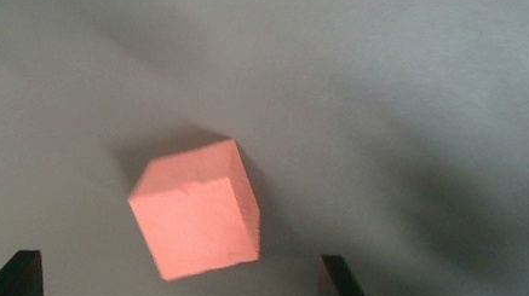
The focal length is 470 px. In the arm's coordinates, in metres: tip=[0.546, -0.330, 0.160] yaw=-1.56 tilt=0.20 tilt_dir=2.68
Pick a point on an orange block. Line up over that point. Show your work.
Orange block: at (191, 201)
Where the gripper would land: (216, 132)
Gap right in the picture ≈ -0.009 m
Gap up in the picture ≈ -0.020 m
Picture right, in the arm's axes = (cos(yaw), sin(yaw)) = (cos(-1.56), sin(-1.56)) = (0.011, -1.000)
Picture up, in the arm's axes = (-sin(yaw), cos(yaw)) = (1.000, 0.011)
Move = gap right × picture right + gap up × picture up = -0.009 × (0.011, -1.000) + (-0.020) × (1.000, 0.011) = (-0.020, 0.009) m
New position = tip + move = (0.546, -0.330) + (-0.020, 0.009) = (0.526, -0.321) m
Length of the move = √((-0.020)² + 0.009²) = 0.022 m
Lined up before the move (within 0.02 m)? 0.022 ≥ 0.02, so no
